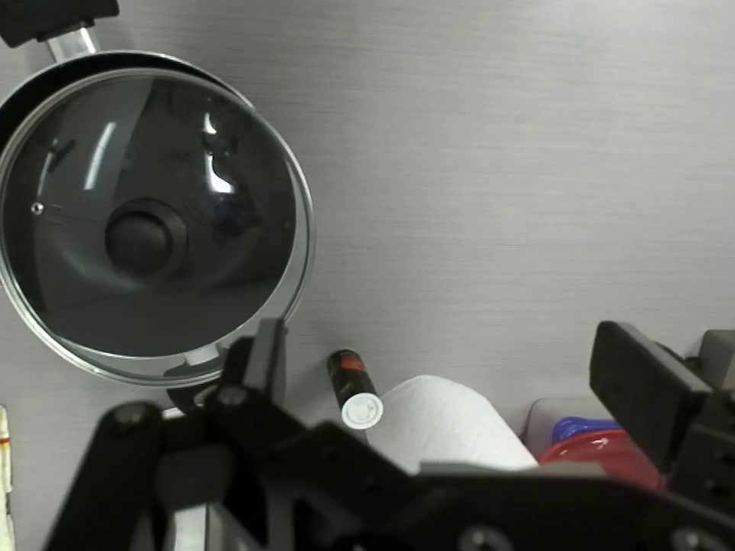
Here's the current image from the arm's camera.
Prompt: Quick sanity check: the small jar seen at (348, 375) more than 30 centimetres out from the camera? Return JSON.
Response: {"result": true}

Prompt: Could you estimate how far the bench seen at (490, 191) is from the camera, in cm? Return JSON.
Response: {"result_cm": 59.1}

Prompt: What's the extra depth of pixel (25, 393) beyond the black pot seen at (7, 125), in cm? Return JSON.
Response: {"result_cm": 18.3}

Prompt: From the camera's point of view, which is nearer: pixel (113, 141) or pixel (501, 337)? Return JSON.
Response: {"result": "pixel (113, 141)"}

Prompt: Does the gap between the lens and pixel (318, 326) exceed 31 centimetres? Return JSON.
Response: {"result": true}

